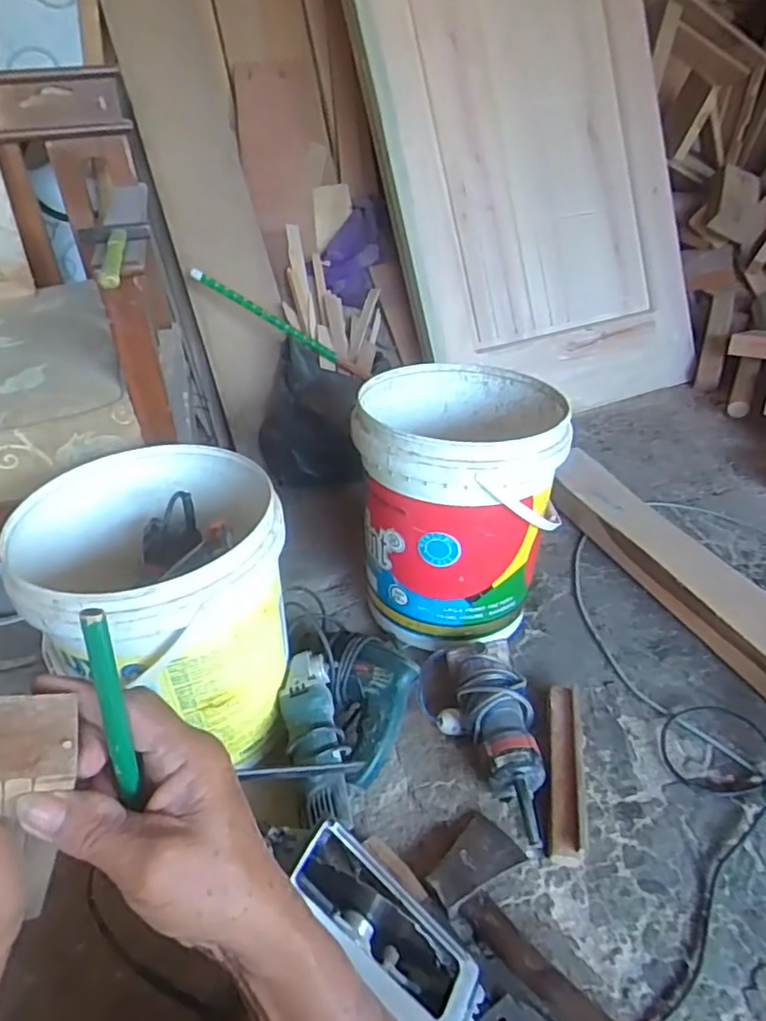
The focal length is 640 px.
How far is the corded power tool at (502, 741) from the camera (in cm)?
84.1
